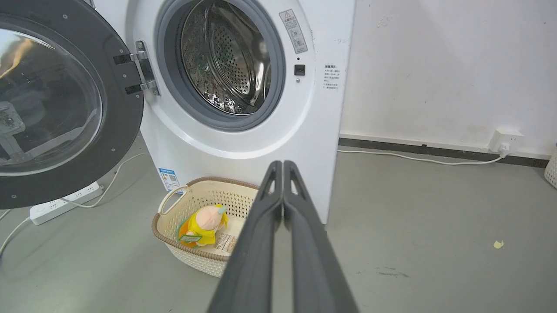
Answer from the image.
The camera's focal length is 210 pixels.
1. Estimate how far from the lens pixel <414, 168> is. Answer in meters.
0.925m.
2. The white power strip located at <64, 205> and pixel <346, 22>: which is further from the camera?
The white power strip located at <64, 205>.
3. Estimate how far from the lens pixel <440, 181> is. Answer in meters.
0.843m.
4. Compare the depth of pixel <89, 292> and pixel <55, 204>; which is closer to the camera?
Pixel <89, 292>.
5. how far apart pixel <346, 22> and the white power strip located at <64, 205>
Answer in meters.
1.121m.
